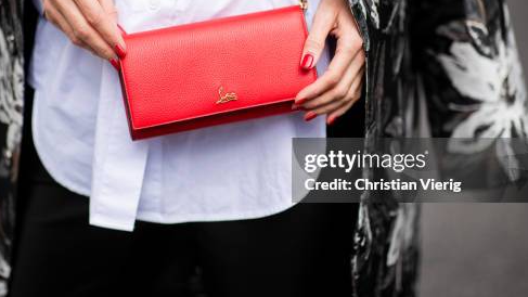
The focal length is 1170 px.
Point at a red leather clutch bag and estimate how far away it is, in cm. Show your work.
Pixel: (214, 70)
Opposite edges: (125, 94), (303, 47)
Apparent size = √((303 - 125)² + (94 - 47)²) = 184 px
Actual size ≈ 18.5 cm
Distance = focal length · actual size / apparent size = 1170 · 18.5 / 184 = 117.6 cm
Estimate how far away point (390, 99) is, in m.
1.306
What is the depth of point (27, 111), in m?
1.277
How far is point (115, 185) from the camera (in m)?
1.195
